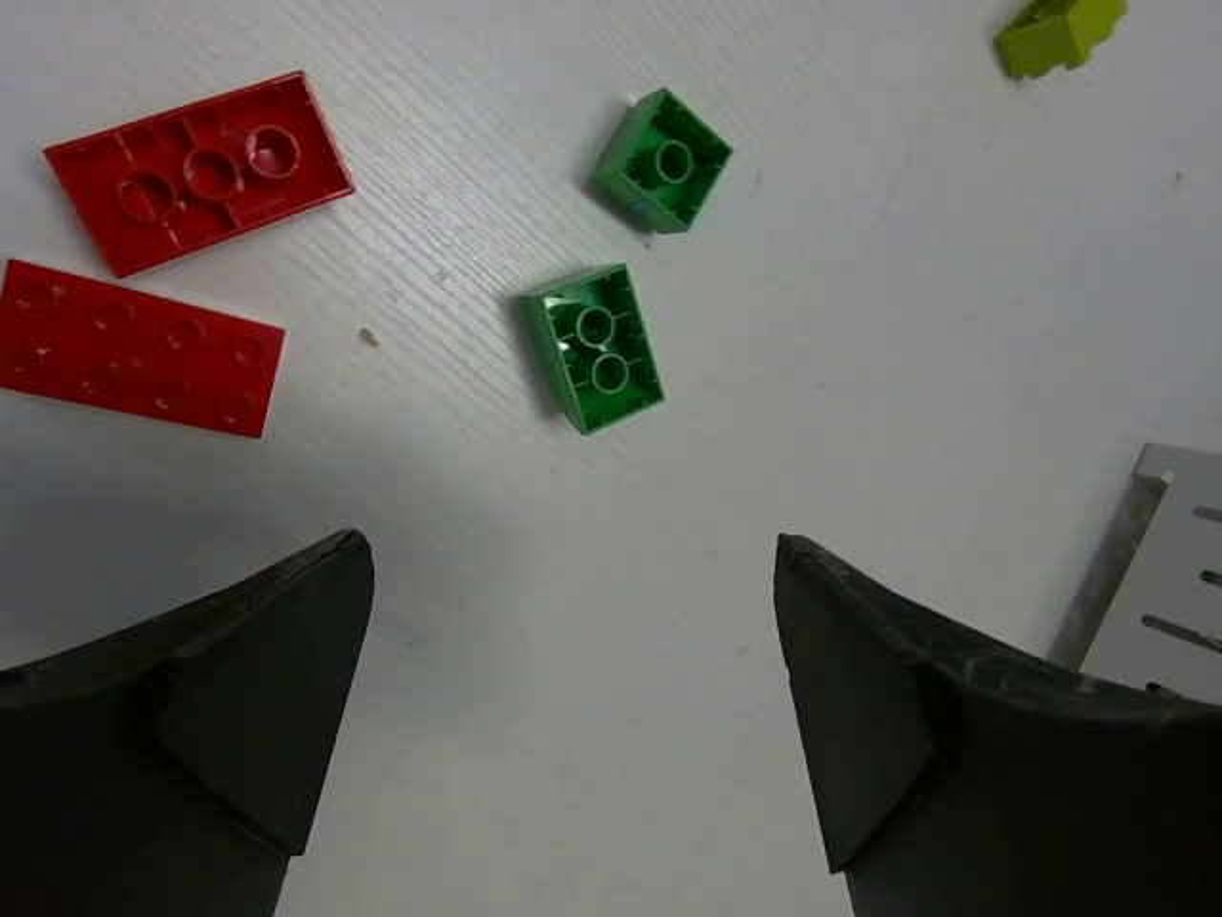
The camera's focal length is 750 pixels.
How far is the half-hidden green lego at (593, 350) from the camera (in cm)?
24.5
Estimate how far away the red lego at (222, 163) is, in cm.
18.3
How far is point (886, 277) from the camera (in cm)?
31.2
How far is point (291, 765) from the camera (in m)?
0.112
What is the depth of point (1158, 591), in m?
0.383
